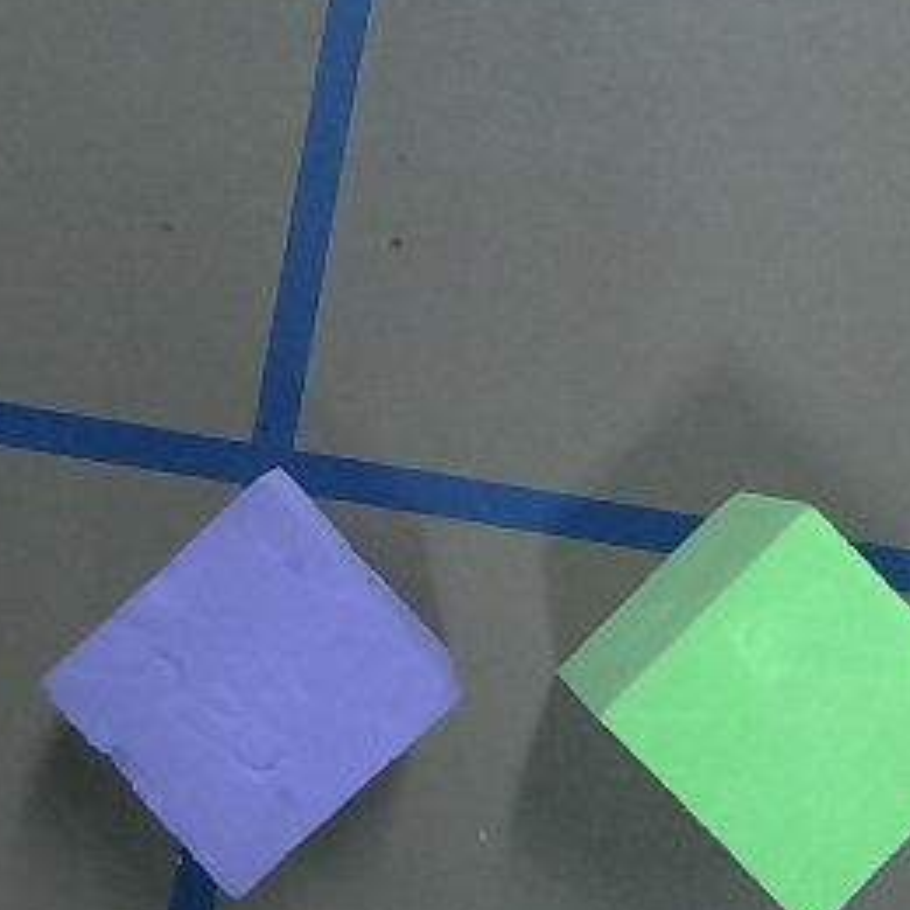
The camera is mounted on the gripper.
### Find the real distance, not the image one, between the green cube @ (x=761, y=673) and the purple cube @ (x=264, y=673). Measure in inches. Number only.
3.9

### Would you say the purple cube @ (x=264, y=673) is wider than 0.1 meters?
no

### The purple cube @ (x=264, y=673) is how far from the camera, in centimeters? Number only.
31.9

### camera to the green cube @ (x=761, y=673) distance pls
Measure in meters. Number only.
0.318

